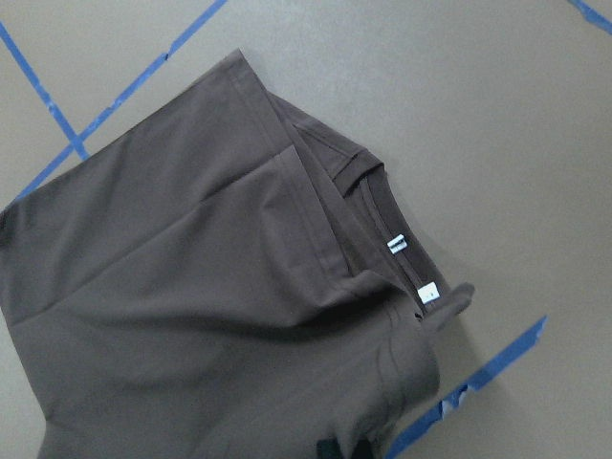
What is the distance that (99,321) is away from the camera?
386 mm

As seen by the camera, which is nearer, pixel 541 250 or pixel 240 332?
pixel 541 250

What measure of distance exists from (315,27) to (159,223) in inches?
8.77

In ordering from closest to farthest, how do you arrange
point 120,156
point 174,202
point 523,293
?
point 523,293 < point 174,202 < point 120,156

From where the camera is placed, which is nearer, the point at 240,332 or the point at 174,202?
the point at 240,332

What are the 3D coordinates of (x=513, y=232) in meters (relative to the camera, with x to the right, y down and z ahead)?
(0.147, 0.003, 0.316)

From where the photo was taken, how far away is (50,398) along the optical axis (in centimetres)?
38.9

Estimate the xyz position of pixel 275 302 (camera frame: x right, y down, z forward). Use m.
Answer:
(-0.024, 0.058, 0.344)

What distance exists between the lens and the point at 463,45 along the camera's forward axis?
353mm

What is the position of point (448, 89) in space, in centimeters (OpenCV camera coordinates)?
(11.1, -11.0, 35.0)

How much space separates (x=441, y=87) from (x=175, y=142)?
0.235 metres

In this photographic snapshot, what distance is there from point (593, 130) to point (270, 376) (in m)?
0.297

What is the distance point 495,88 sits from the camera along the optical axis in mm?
340

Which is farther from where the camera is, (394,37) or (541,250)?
(394,37)

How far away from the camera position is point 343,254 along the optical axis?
1.112 feet

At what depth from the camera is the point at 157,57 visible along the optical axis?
0.436 meters

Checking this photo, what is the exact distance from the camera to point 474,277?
1.040ft

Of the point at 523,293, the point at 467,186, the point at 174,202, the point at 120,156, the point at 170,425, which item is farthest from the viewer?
the point at 120,156

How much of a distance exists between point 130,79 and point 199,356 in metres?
0.279

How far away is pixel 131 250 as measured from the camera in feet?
1.286

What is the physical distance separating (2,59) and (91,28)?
121 millimetres

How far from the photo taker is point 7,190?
45.6 cm

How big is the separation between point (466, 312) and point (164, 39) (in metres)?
0.374
